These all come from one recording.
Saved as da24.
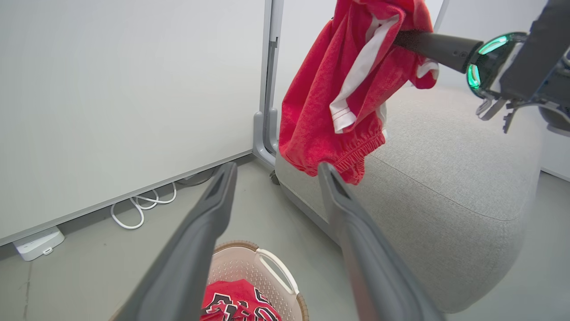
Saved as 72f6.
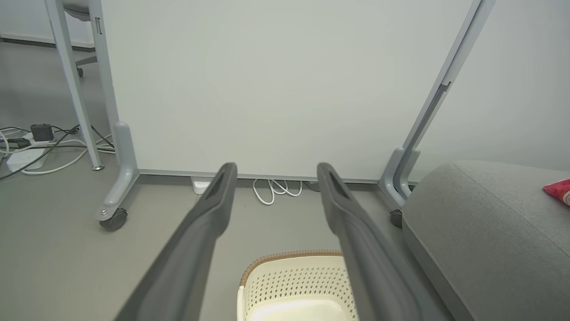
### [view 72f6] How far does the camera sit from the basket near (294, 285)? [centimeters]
Roughly 49.1 cm.

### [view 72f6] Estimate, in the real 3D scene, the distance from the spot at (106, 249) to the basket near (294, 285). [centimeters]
Around 47.8 cm, point to point.

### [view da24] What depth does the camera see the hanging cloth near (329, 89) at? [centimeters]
The depth is 19.8 cm.

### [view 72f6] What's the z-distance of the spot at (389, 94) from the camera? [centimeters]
The camera is 70.0 cm from the spot at (389, 94).

